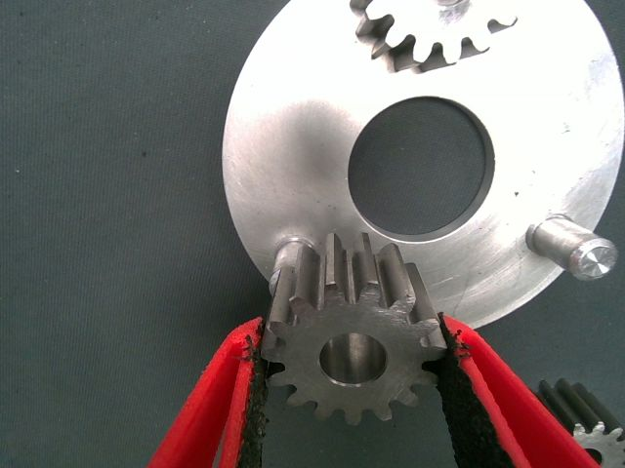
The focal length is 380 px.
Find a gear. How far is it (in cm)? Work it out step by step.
Location: (353, 331)
Edges: (271, 309), (444, 350)
Size in pixels = √((444 − 271)² + (350 − 309)²) = 178 px
Actual size ≈ 3.9 cm
Depth = focal length × actual size / size in pixels = 380 × 3.9 / 178 = 8.3 cm
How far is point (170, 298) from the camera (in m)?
0.156
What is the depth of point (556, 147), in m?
0.127
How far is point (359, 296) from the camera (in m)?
0.078
